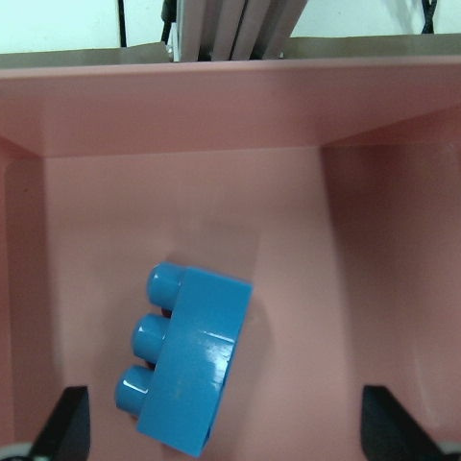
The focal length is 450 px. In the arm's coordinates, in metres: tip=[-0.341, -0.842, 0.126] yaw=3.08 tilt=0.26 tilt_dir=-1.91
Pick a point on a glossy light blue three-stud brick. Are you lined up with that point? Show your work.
Glossy light blue three-stud brick: at (174, 398)
Going straight down, the gripper lands at: (208, 358)
Gap right in the image ≈ -0.019 m
Gap up in the image ≈ -0.020 m
Image right, in the arm's axes = (cos(yaw), sin(yaw)) = (cos(3.08), sin(3.08)) = (-0.998, 0.062)
Image up, in the arm's axes = (-sin(yaw), cos(yaw)) = (-0.062, -0.998)
Move = gap right · image right + gap up · image up = -0.019 · (-0.998, 0.062) + (-0.020) · (-0.062, -0.998) = (0.020, 0.019) m
New position = tip + move = (-0.341, -0.842) + (0.020, 0.019) = (-0.321, -0.823) m
Length of the move = √(0.020² + 0.019²) = 0.028 m
Lined up (within 0.02 m)? 0.028 ≥ 0.02, so no
